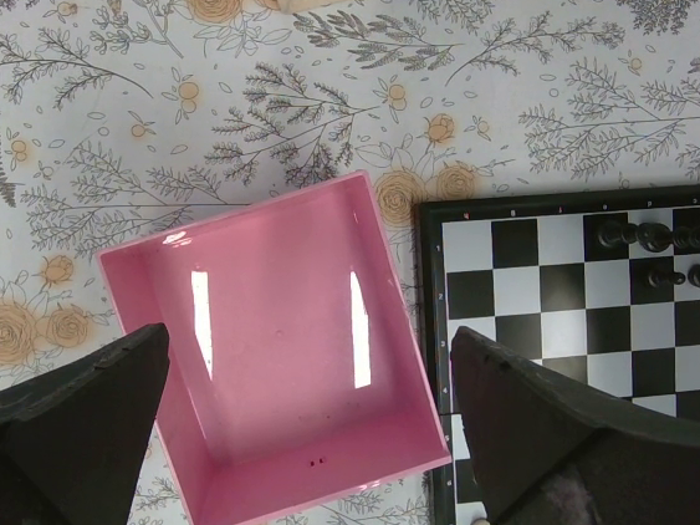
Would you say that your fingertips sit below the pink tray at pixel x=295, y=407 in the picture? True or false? False.
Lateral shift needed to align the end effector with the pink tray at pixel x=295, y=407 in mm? 10 millimetres left.
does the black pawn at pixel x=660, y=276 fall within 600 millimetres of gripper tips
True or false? True.
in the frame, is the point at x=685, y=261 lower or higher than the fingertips Higher.
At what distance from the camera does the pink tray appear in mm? ~331 millimetres.
